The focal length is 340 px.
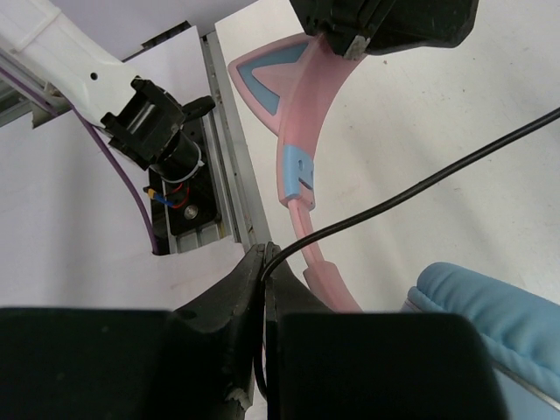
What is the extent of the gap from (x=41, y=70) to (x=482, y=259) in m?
0.431

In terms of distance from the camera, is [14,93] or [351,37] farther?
[14,93]

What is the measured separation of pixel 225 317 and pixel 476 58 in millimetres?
456

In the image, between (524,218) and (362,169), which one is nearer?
(524,218)

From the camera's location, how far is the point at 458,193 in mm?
347

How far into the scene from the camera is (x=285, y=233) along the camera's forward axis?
394 mm

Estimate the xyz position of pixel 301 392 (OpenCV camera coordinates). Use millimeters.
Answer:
(2, 16, 30)

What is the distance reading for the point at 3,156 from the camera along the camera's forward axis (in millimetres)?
660

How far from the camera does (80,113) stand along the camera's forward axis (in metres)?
0.336

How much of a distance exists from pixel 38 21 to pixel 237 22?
1.202ft

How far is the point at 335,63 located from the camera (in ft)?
0.498

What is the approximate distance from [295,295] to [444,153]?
1.112ft

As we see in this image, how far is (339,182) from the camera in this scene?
1.302 feet

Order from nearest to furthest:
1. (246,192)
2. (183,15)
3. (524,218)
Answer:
1. (524,218)
2. (246,192)
3. (183,15)

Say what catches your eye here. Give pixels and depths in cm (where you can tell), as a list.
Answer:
- thin black cable (420, 184)
- ear cup (490, 306)
- headband (302, 131): 15.3 cm

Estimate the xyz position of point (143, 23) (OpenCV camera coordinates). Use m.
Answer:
(-0.240, -0.338, 0.596)

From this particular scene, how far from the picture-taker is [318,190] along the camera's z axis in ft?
1.320

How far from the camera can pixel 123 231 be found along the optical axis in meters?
0.479
